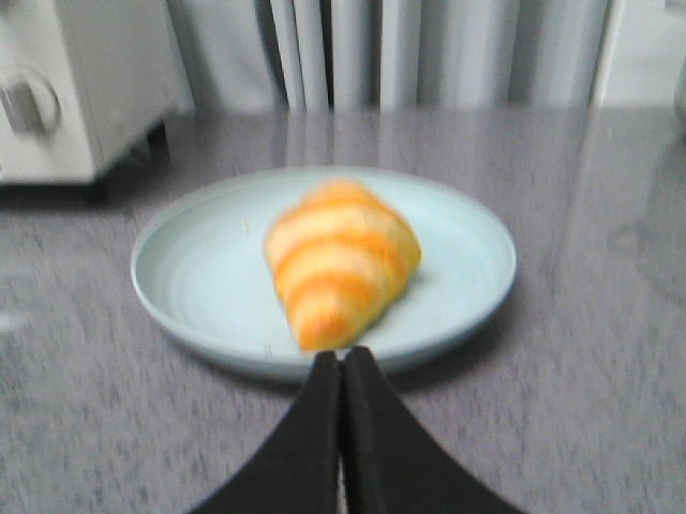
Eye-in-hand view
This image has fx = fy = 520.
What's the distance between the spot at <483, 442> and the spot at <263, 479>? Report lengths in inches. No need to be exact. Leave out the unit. 6
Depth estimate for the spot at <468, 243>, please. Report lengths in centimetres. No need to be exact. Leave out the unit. 32
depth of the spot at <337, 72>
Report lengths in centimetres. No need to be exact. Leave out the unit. 65
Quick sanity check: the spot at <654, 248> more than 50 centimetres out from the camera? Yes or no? no
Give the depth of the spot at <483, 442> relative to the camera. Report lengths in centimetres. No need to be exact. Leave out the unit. 20
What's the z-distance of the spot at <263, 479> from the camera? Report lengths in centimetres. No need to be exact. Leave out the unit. 7
